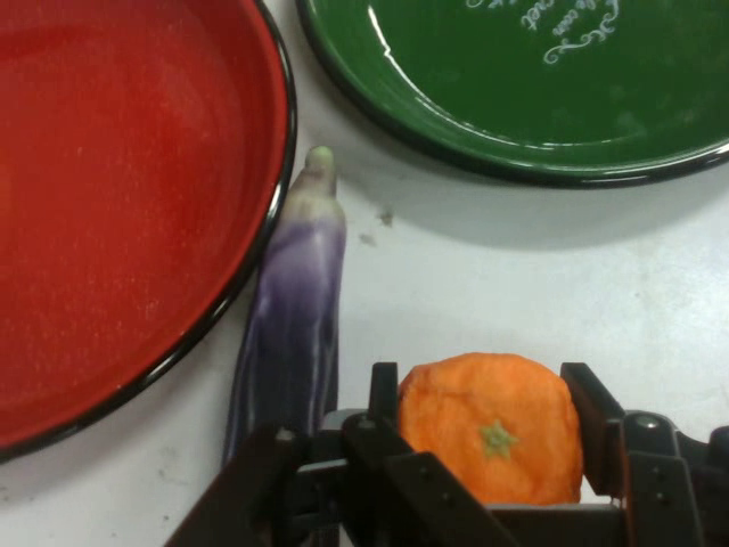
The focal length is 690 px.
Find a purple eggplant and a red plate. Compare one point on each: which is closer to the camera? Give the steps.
Purple eggplant: pixel (292, 309), depth ≈ 22.5 cm
Red plate: pixel (127, 204), depth ≈ 27.7 cm
Depths: 22.5 < 27.7
Closer: purple eggplant
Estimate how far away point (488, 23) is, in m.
0.29
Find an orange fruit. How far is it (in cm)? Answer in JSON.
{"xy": [491, 431], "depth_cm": 15.5}
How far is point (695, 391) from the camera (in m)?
0.23
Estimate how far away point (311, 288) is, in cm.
22.8
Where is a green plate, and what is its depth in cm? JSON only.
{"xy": [537, 103], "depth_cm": 27.5}
